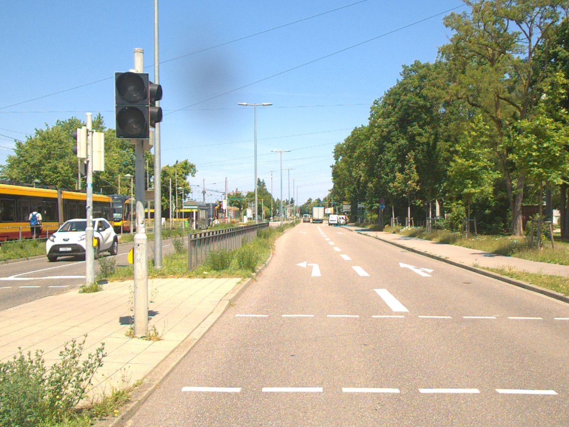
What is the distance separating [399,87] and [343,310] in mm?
55336

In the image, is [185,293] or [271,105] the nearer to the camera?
[185,293]

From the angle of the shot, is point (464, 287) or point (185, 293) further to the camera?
point (464, 287)

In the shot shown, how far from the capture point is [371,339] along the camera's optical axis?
25.0ft

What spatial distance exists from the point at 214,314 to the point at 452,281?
7089 millimetres

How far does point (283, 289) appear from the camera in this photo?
1303 cm

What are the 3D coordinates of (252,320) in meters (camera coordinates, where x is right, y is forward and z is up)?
(-0.47, 8.99, -1.49)

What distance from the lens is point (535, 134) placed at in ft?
65.3

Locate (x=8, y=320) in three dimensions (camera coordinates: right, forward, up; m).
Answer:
(-3.83, 8.79, -1.42)

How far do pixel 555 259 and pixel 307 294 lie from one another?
392 inches

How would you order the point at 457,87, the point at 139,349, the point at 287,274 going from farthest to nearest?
1. the point at 457,87
2. the point at 287,274
3. the point at 139,349

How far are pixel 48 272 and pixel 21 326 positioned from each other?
11.0 metres

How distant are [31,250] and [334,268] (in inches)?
558

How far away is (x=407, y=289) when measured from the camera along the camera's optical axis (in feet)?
42.1

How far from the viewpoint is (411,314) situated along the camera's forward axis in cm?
951

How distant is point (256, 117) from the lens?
41.6 m

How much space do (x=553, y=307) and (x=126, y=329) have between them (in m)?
6.97

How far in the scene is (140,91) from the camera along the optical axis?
23.7 ft

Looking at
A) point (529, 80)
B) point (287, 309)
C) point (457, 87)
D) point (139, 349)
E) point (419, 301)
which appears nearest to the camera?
point (139, 349)

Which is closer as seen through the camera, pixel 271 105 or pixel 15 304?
pixel 15 304

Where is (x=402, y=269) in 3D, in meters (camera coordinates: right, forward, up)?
(3.44, 17.62, -1.54)

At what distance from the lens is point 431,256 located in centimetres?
2350

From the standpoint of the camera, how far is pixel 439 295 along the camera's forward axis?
38.6 feet
